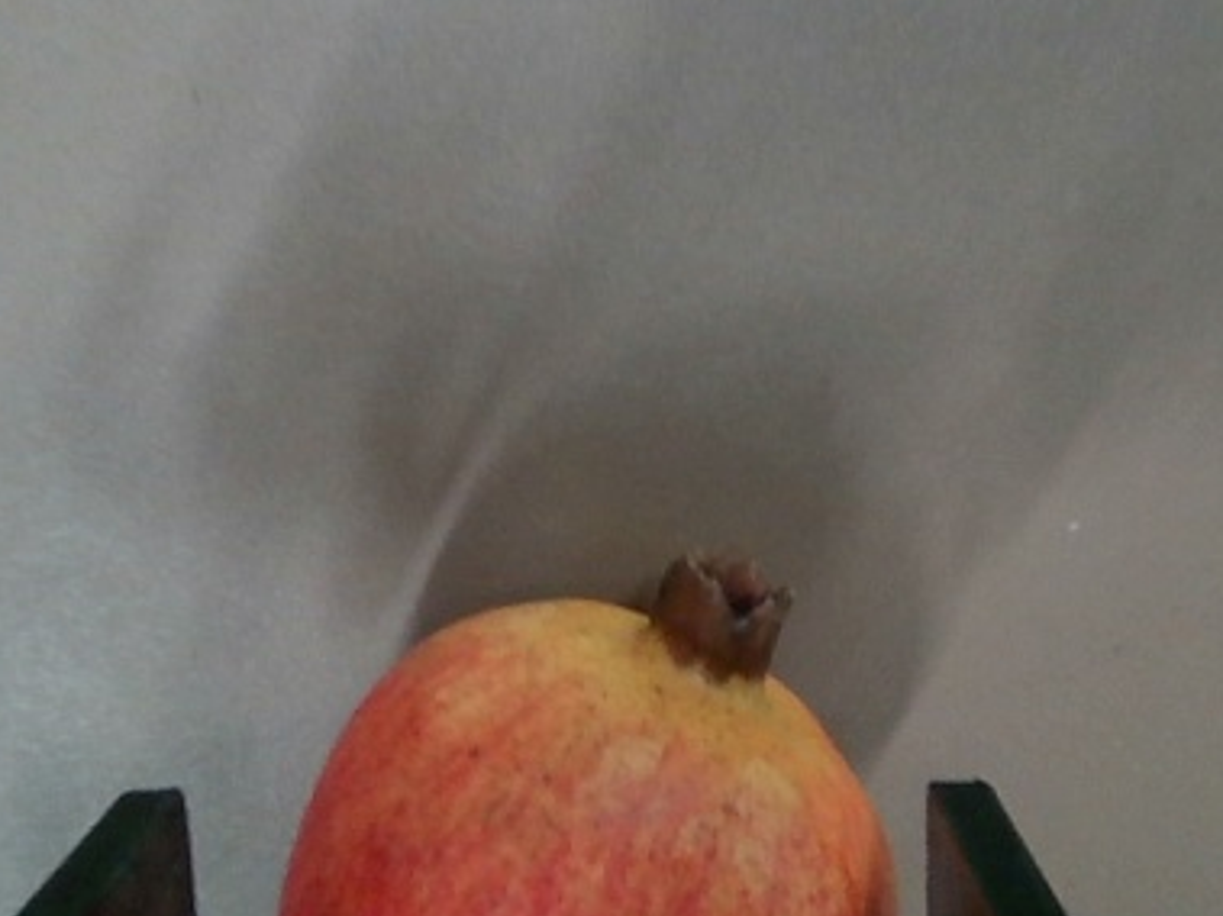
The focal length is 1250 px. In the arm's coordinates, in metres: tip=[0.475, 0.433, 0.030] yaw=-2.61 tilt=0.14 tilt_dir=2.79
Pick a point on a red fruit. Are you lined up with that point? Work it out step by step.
Red fruit: pixel (588, 882)
Going straight down, the gripper lands at: (561, 807)
Offset right in the image ≈ 0.002 m
Offset up in the image ≈ 0.008 m, ignoring height (the point only appears below the landing spot because of the viewpoint)
Image right, in the arm's axes = (cos(yaw), sin(yaw)) = (cos(-2.61), sin(-2.61)) = (-0.862, -0.507)
Image up, in the arm's axes = (-sin(yaw), cos(yaw)) = (0.507, -0.862)
Move = offset right × image right + offset up × image up = 0.002 × (-0.862, -0.507) + 0.008 × (0.507, -0.862) = (0.002, -0.008) m
New position = tip + move = (0.475, 0.433) + (0.002, -0.008) = (0.477, 0.425) m
Length of the move = √(0.002² + (-0.008)²) = 0.008 m
Lined up (within 0.02 m)? 0.008 < 0.02, so yes
